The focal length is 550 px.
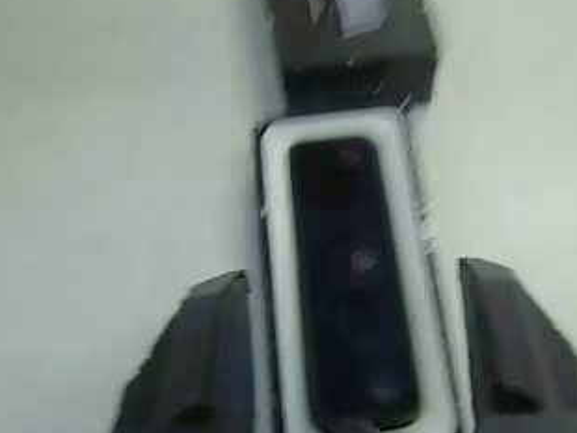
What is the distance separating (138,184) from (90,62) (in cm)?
5.7

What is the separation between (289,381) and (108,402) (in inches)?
2.25

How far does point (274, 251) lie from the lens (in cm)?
15.6

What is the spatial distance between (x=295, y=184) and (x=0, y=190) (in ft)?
0.332

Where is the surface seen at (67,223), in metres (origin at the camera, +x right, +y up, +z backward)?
(-0.070, -0.003, -0.191)

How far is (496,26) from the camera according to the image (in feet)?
0.703

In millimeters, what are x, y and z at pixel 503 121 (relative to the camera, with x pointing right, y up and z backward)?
(76, 34, -194)

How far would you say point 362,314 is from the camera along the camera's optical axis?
0.145 m

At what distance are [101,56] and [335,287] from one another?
133 mm

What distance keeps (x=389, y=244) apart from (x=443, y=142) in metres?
0.057

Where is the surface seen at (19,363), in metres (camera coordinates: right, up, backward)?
(-0.078, -0.043, -0.170)

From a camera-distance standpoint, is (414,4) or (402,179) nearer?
(402,179)

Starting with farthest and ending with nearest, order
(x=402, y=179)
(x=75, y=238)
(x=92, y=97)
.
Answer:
1. (x=92, y=97)
2. (x=75, y=238)
3. (x=402, y=179)

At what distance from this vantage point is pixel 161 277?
0.178 meters

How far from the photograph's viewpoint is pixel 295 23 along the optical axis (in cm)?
19.0

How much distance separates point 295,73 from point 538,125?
87mm

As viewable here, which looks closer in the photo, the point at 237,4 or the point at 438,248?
the point at 438,248

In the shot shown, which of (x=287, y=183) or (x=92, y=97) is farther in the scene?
(x=92, y=97)

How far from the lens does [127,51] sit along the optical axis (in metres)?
0.224

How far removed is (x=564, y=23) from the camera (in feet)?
0.697

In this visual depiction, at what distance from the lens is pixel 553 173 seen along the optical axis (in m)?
0.182

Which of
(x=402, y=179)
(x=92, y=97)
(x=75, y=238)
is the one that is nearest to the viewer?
(x=402, y=179)

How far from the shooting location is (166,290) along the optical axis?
0.577 ft
